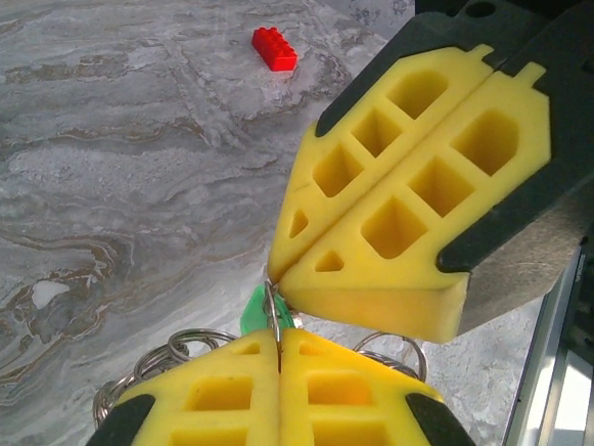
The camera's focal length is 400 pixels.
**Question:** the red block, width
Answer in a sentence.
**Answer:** The width of the red block is 3.5 cm.

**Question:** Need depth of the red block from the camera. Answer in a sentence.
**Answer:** The depth at the red block is 48.1 cm.

